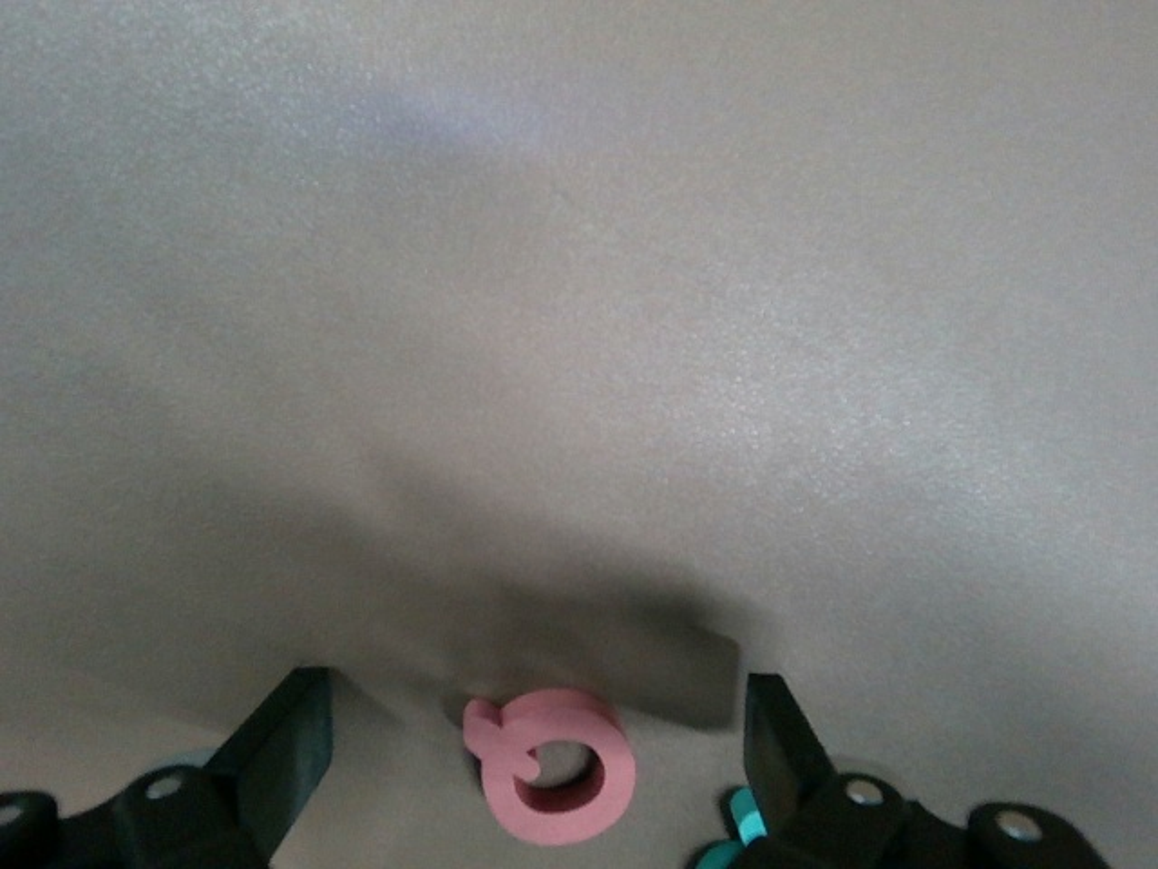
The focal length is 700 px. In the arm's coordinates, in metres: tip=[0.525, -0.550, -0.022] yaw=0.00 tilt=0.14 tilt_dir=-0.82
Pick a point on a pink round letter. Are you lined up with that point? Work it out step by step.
Pink round letter: at (550, 763)
Spot straight below the gripper: (540, 707)
Gap right in the picture ~ 0.002 m
Gap up in the picture ~ -0.005 m
Picture right, in the arm's axes = (cos(yaw), sin(yaw)) = (cos(0.00), sin(0.00)) = (1.000, 0.000)
Picture up, in the arm's axes = (-sin(yaw), cos(yaw)) = (0.000, 1.000)
Move = gap right * picture right + gap up * picture up = 0.002 * (1.000, 0.000) + (-0.005) * (0.000, 1.000) = (0.002, -0.005) m
New position = tip + move = (0.525, -0.550) + (0.002, -0.005) = (0.527, -0.555) m
Distance to move = sqrt(0.002**2 + (-0.005)**2) = 0.005 m
Lined up (within 0.02 m)? 0.005 < 0.02, so yes
